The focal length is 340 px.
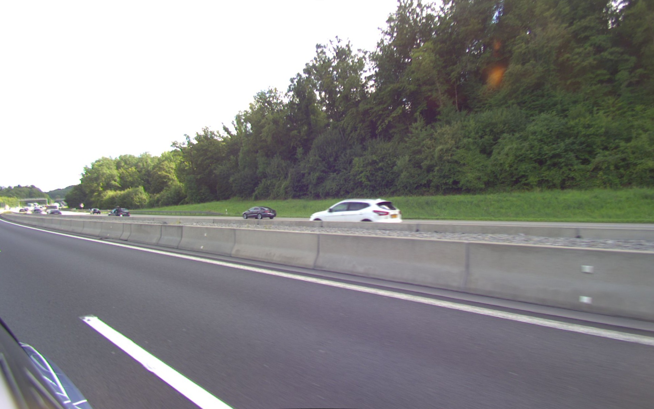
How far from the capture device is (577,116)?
118 feet

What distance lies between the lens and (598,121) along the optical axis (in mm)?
34560

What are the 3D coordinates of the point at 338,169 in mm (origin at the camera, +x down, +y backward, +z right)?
(-5428, -55383, 2712)

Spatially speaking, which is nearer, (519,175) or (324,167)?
(519,175)

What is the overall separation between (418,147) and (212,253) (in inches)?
1606

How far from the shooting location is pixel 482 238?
7.08m

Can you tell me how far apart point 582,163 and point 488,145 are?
9.51 meters

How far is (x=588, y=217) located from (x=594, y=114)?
2196 centimetres

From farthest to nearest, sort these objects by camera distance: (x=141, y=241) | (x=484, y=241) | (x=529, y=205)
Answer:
(x=529, y=205) → (x=141, y=241) → (x=484, y=241)

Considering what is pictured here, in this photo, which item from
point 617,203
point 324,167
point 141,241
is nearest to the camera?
point 141,241

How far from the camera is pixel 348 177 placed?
53.8m

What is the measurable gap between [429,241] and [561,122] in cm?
3960

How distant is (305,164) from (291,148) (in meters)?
15.8

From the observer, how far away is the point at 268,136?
75242 millimetres

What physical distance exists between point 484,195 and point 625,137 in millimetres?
13744

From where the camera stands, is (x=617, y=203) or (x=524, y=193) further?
(x=524, y=193)

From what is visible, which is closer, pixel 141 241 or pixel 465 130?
pixel 141 241

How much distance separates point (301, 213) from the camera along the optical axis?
47.4 m

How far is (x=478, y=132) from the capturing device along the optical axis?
41.0 m

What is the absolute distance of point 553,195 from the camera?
101 feet

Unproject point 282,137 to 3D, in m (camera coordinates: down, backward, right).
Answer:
(-13.52, -71.60, -8.38)

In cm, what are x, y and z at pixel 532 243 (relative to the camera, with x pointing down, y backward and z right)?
(75, -643, 399)

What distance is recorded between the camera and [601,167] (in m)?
33.7
